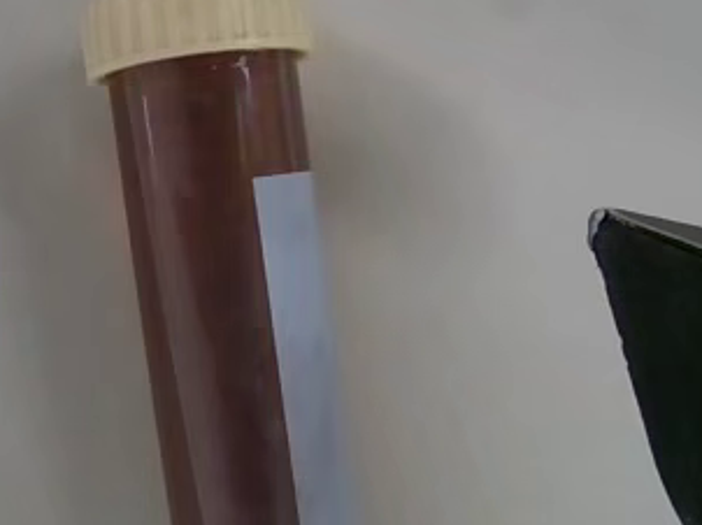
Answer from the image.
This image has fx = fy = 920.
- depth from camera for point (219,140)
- 121 millimeters
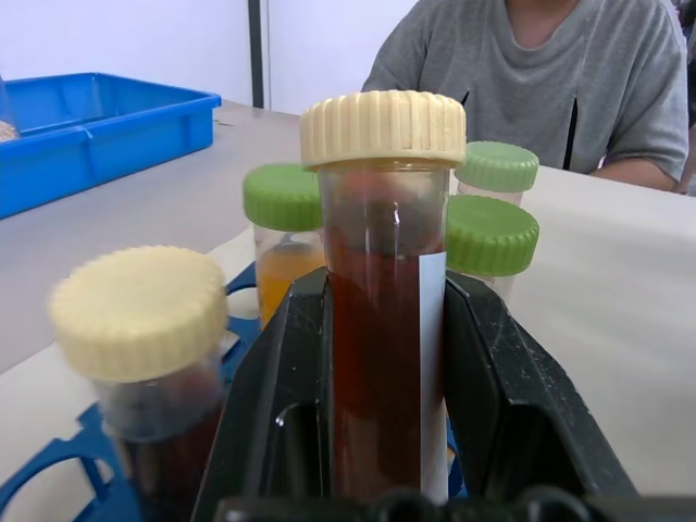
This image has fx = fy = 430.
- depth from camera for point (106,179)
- 413 millimeters
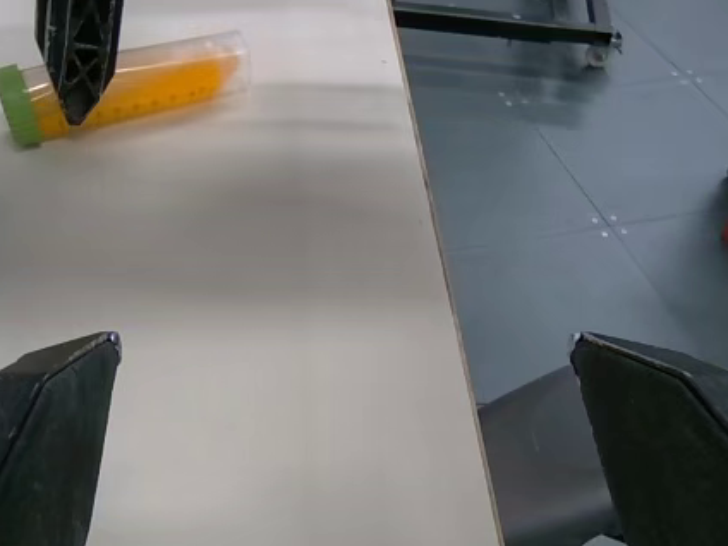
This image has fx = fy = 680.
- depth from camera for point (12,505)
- 61 millimeters
